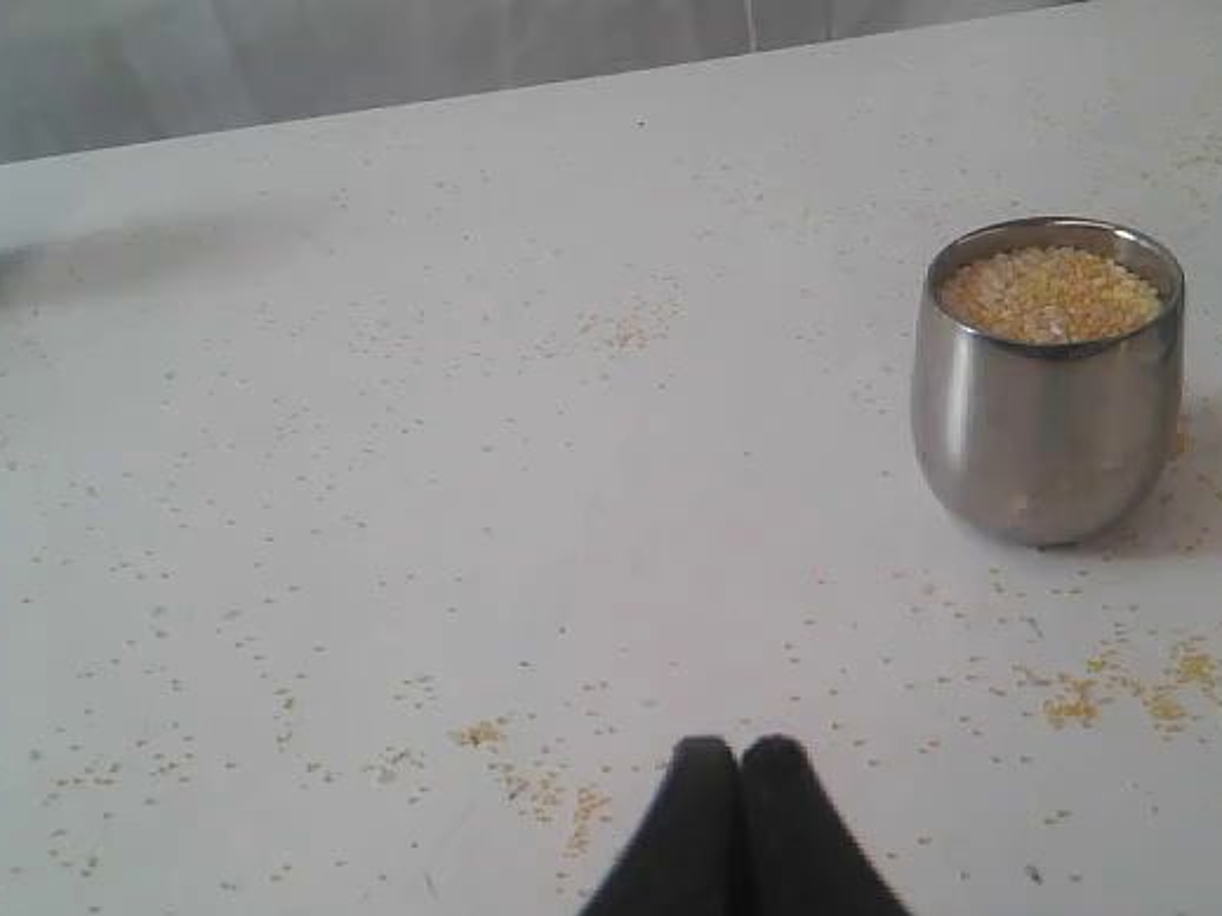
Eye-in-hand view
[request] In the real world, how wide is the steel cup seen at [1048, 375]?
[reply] 7.0 cm
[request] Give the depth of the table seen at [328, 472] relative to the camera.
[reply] 41.3 cm
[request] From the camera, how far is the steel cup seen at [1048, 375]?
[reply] 29.0 cm
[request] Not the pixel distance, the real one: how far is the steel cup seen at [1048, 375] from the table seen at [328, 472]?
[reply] 25.4 cm
